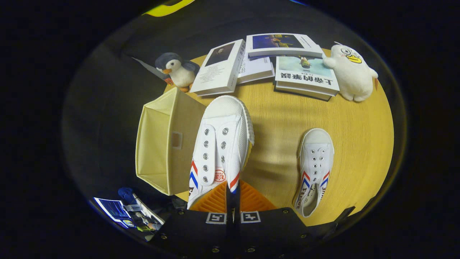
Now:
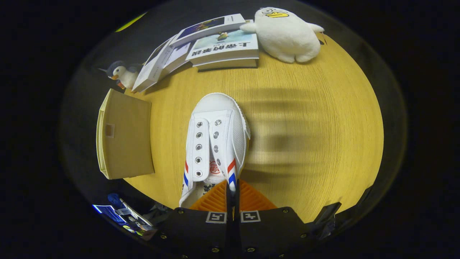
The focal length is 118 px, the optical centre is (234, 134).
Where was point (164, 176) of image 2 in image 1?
hidden
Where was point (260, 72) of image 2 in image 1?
[329, 106]
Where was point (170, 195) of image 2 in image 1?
hidden
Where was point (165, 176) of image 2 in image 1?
hidden
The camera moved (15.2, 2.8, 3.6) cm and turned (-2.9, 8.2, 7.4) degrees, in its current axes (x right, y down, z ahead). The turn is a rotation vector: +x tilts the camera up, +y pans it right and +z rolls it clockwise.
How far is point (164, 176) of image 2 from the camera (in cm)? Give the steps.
Match in image 1: hidden, so can't triangulate
Depth ≈ 28.6 cm
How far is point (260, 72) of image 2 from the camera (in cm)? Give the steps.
Match in image 1: (329, 106)
Lens distortion: too large to triangulate
Depth ≈ 22.5 cm
